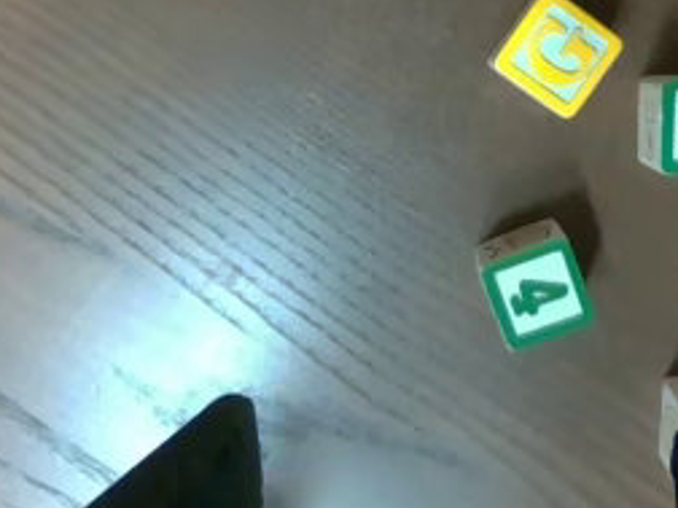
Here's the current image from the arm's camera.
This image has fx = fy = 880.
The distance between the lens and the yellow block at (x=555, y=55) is 0.268 m.
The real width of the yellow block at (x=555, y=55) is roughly 0.031 m.
